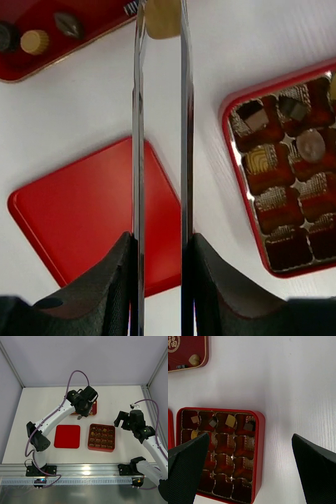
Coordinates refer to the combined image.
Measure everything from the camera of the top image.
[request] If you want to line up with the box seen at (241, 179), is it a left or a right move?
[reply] Right
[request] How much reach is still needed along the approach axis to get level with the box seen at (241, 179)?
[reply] 12 cm
